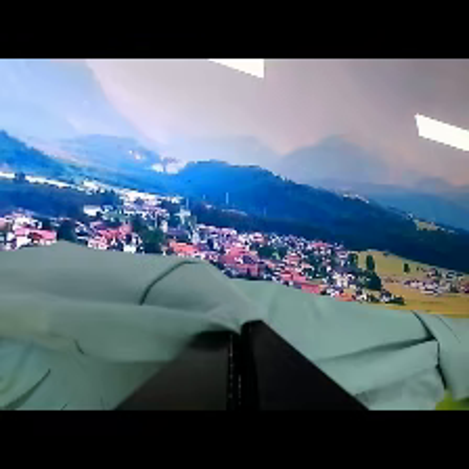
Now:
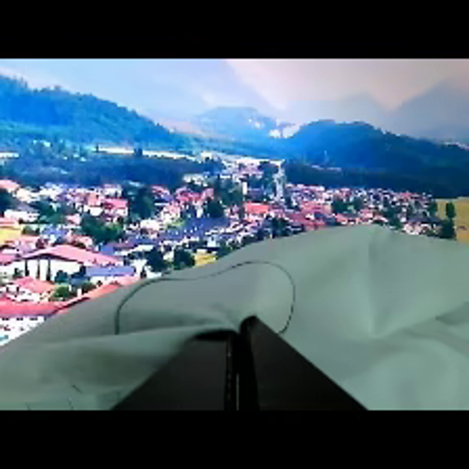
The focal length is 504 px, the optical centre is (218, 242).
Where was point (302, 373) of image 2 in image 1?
on the gripper
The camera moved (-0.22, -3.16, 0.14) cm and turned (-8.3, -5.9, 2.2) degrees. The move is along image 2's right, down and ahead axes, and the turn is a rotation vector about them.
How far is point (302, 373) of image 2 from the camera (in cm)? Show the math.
Match in image 1: it moves with the camera, so can't triangulate
Estimated depth ≈ 12.7 cm
